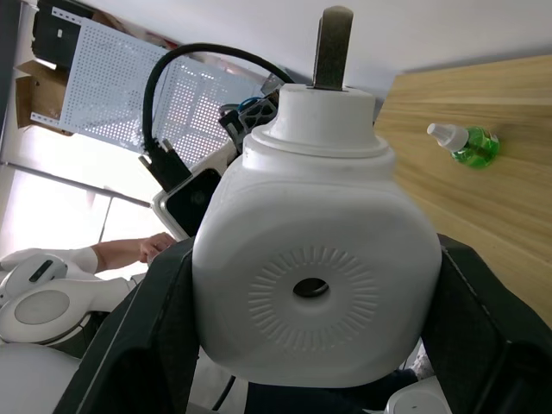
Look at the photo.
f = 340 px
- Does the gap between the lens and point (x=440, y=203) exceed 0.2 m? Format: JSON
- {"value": true}
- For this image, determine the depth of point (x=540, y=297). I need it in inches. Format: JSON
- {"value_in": 11.2}
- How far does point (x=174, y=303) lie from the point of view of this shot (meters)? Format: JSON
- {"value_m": 0.067}
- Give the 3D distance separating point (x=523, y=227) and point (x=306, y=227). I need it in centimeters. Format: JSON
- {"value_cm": 34.1}
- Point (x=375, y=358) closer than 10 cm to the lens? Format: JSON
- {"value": true}
